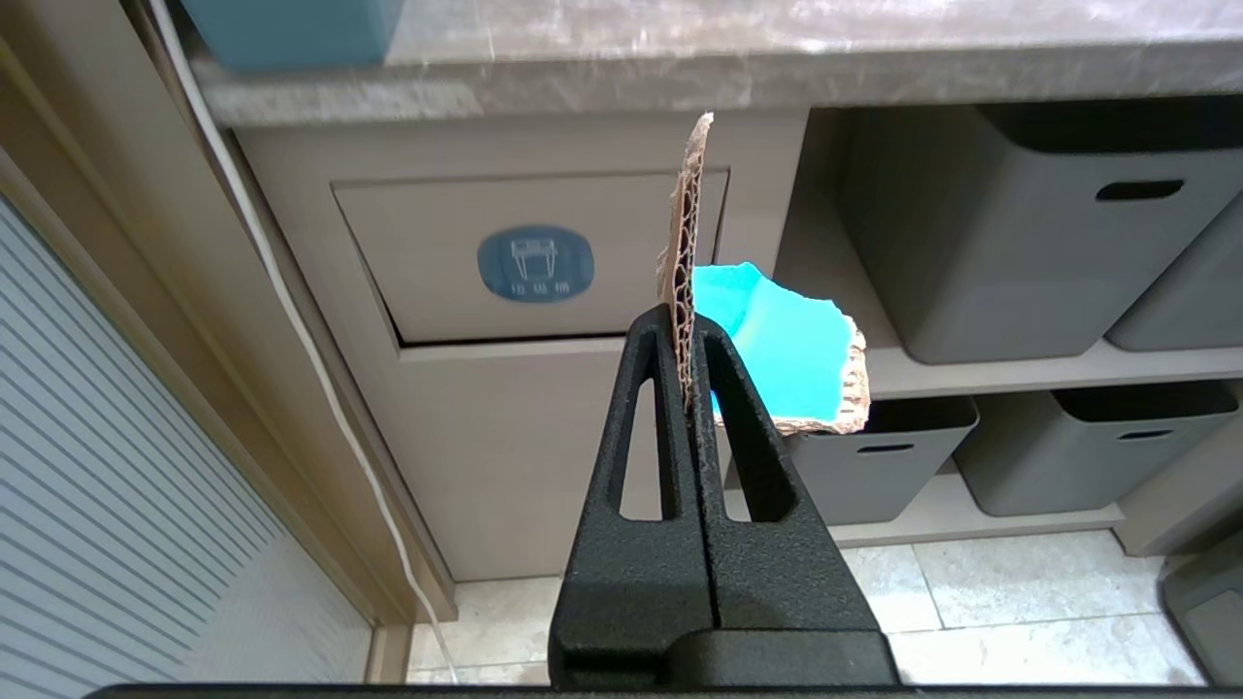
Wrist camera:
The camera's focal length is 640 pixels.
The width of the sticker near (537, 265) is 10 cm.
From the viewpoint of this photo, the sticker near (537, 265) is 55 cm away.
